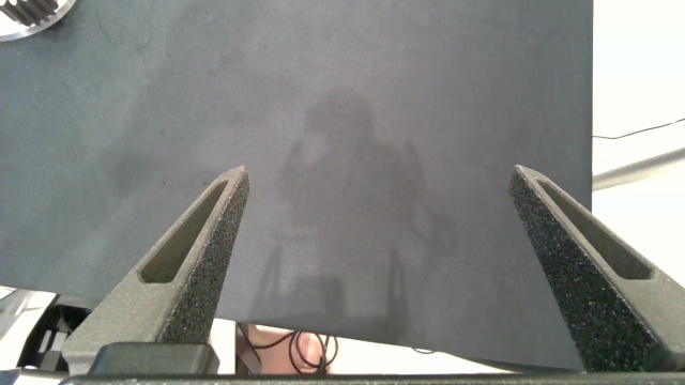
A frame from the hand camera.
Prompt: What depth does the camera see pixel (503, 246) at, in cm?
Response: It's 32.0 cm away.

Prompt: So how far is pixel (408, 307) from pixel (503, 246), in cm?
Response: Looks like 10.6 cm.

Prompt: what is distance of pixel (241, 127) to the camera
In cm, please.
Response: Maybe 30.9 cm.

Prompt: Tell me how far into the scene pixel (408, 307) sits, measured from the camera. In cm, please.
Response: That's 30.0 cm.

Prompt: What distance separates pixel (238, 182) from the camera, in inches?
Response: Around 4.5 in.

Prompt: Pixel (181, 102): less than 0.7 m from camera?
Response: Yes

